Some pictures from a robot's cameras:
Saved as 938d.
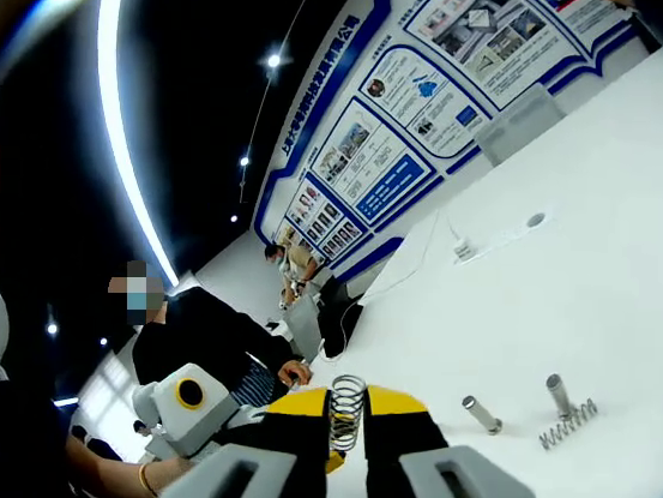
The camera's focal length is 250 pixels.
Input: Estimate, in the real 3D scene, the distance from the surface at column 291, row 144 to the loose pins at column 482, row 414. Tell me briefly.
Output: About 3.28 meters.
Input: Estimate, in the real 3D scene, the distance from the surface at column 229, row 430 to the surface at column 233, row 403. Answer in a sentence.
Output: My estimate is 0.03 meters.
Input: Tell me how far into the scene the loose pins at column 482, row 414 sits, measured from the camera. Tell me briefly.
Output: Maybe 0.15 meters.
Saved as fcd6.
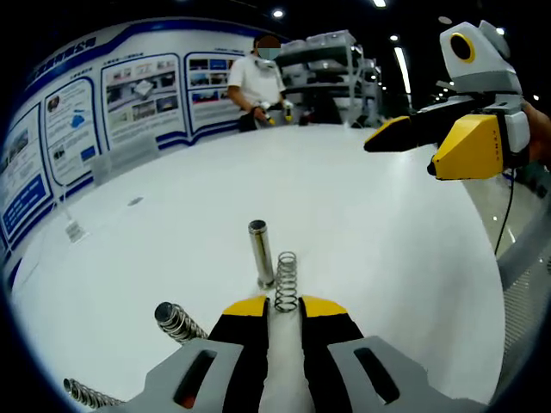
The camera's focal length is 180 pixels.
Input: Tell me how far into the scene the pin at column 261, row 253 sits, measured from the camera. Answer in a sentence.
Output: That's 0.12 meters.
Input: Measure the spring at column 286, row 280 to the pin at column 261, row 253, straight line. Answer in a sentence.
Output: It's about 0.04 meters.
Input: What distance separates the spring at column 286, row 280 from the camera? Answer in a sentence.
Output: The depth is 0.14 meters.
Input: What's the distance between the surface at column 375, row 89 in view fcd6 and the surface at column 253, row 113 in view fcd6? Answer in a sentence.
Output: The distance is about 2.71 meters.
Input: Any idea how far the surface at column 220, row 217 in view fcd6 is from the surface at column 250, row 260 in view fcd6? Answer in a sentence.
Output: It comes to 0.09 meters.
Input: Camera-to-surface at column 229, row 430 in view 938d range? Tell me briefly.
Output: About 0.16 meters from the camera.
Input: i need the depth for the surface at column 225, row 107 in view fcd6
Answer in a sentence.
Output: It's roughly 2.09 meters from the lens.
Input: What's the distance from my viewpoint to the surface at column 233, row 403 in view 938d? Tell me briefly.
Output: Close to 0.19 meters.
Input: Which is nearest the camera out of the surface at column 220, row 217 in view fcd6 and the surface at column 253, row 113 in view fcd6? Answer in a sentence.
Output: The nearer one is the surface at column 220, row 217 in view fcd6.
